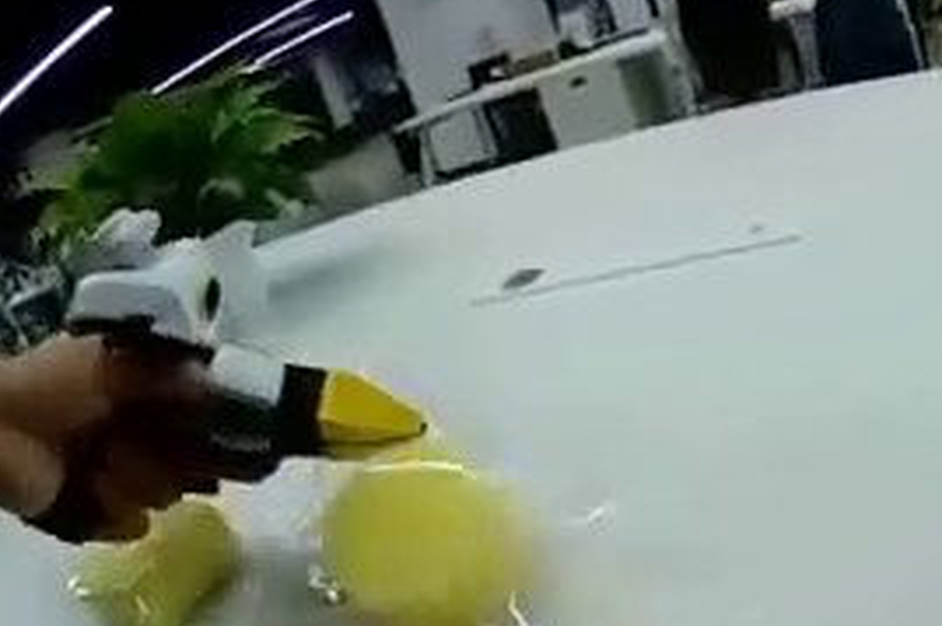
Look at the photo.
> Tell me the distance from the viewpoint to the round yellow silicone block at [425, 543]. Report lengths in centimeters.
approx. 28.4 cm
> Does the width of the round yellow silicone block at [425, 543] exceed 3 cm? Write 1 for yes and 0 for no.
1
